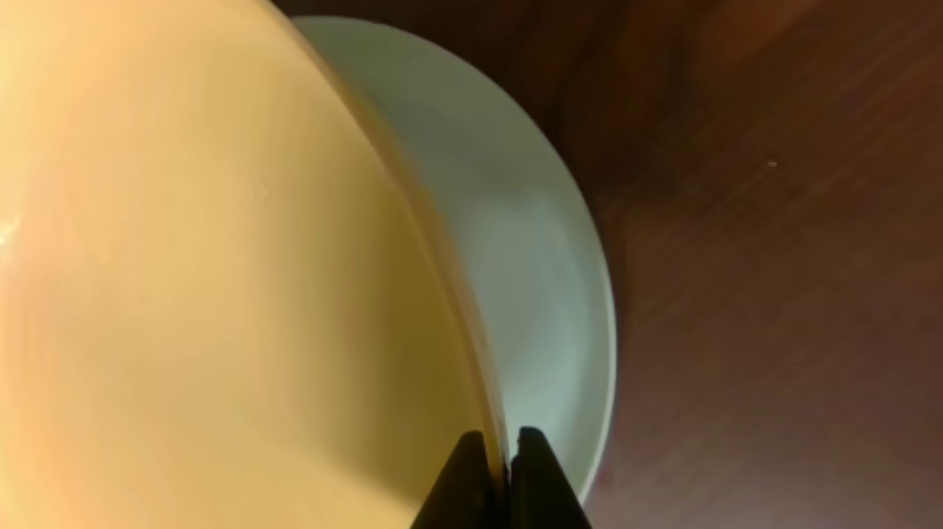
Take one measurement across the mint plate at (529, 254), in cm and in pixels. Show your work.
Real size ≈ 12.8 cm
Edge pixels: (399, 30), (605, 443)
Apparent size = √((605 − 399)² + (443 − 30)²) = 462 px
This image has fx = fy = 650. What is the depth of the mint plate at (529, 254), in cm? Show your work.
Distance = focal length × real size ÷ apparent size = 650 × 12.8 ÷ 462 = 18.0 cm
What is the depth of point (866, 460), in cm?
16.6
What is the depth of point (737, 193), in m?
0.174
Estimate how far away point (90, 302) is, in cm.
12.5
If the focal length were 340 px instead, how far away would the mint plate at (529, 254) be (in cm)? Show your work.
Distance = focal length × real size ÷ apparent size = 340 × 12.8 ÷ 462 = 9.4 cm
